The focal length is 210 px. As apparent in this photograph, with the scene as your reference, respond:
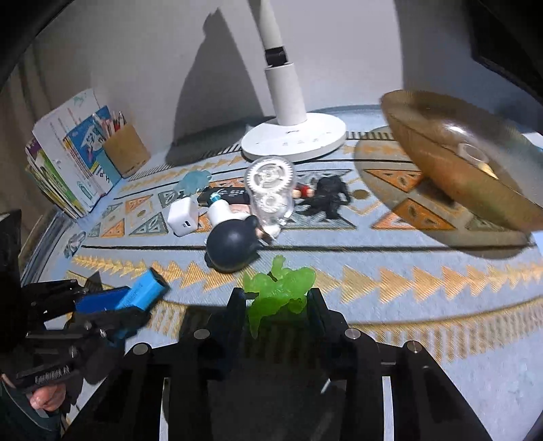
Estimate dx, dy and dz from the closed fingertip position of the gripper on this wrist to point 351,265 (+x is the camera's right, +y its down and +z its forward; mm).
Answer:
(55, -19, 14)

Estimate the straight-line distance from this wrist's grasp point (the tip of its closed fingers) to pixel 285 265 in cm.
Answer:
3.5

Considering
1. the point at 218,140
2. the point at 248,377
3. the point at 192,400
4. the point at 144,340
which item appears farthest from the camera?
the point at 218,140

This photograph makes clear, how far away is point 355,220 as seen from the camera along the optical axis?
6.62 inches

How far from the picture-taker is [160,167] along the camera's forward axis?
373 millimetres

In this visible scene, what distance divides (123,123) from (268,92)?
1.154 ft

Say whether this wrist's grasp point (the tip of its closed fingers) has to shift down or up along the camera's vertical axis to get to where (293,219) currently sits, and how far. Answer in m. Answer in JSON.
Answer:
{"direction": "up", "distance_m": 0.055}

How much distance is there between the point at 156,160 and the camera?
0.409m

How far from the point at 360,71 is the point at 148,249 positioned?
1.370ft

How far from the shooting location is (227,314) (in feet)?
0.300

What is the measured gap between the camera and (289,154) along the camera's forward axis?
0.755 ft

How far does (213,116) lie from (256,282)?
391 mm

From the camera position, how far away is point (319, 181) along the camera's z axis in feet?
0.579

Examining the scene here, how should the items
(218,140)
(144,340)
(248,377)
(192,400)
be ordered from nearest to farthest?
(192,400) → (248,377) → (144,340) → (218,140)

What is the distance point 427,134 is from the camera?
0.694ft

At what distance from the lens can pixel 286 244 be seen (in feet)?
0.558

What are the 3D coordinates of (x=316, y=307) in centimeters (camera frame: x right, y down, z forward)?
(2.1, 3.4, 10.0)

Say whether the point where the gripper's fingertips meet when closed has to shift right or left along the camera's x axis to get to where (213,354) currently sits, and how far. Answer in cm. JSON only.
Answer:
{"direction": "left", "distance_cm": 2.5}

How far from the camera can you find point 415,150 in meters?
0.131

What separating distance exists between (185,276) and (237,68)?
0.361m

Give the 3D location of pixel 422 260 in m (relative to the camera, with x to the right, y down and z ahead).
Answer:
(0.112, 0.015, 0.129)

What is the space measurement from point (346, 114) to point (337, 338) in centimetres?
36.8

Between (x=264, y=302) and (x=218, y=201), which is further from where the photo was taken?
(x=218, y=201)

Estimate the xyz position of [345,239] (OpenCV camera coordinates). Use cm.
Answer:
(5.7, -0.1, 15.9)

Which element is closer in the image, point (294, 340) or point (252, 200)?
point (294, 340)

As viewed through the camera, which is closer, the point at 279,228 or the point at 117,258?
the point at 279,228

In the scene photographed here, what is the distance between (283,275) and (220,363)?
0.245ft
